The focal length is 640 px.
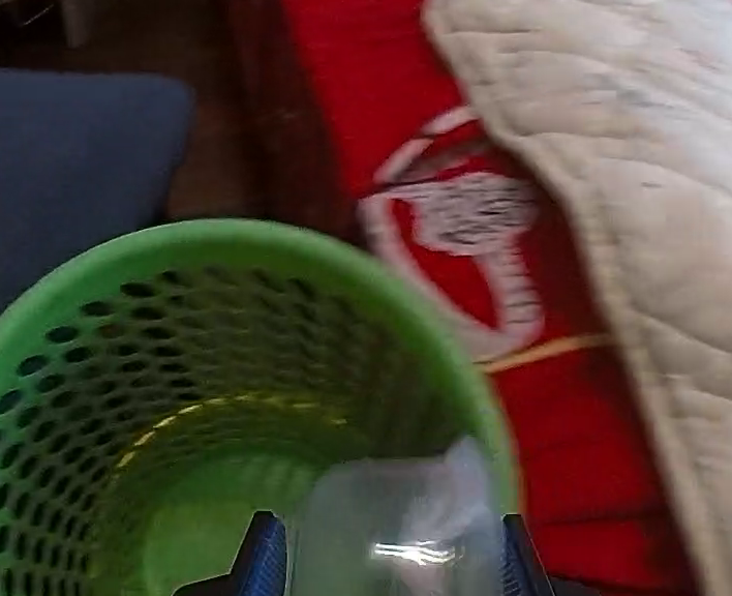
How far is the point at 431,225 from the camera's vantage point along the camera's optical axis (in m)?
0.352

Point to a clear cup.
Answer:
(396, 593)

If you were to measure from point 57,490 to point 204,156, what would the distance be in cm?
77.7

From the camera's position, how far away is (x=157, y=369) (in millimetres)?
371

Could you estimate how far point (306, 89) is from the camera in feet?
1.573

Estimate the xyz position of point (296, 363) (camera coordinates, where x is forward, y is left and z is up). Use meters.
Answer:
(0.387, 0.043, -0.040)

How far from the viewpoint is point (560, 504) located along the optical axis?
0.248 meters

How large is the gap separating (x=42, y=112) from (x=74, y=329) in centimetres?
20.1

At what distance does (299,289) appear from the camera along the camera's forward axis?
32.1 centimetres

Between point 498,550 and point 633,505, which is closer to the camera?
point 498,550

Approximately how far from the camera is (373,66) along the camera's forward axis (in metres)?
0.443

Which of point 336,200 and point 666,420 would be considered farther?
point 336,200

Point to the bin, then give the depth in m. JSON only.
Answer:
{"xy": [220, 417], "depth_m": 0.438}

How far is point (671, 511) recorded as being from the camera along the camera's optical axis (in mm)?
224

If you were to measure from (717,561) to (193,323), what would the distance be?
0.945ft

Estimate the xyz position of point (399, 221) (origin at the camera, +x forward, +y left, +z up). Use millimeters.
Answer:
(361, -19, 43)

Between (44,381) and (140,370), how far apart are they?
6.8 cm

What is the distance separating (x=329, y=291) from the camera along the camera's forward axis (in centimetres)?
31.1

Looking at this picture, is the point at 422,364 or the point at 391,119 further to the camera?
the point at 391,119
